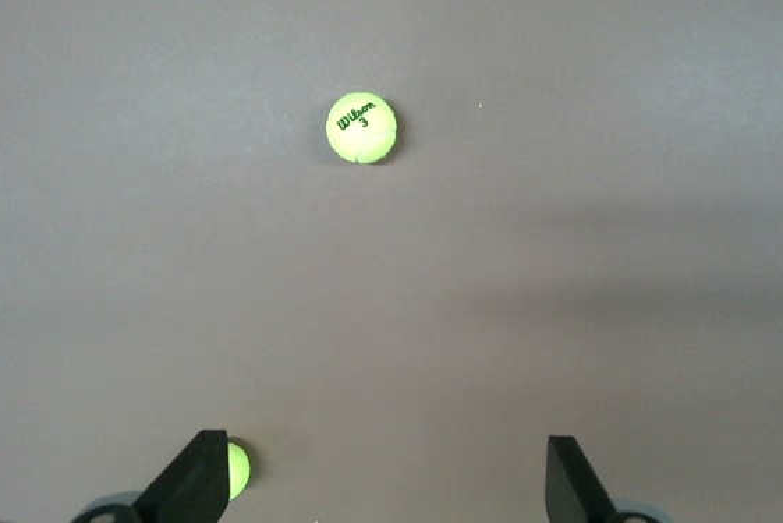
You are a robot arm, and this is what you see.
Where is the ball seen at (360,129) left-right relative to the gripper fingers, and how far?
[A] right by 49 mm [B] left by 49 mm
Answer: B
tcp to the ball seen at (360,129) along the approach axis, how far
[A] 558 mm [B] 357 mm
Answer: B
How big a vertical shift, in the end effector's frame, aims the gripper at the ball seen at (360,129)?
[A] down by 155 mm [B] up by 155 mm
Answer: B
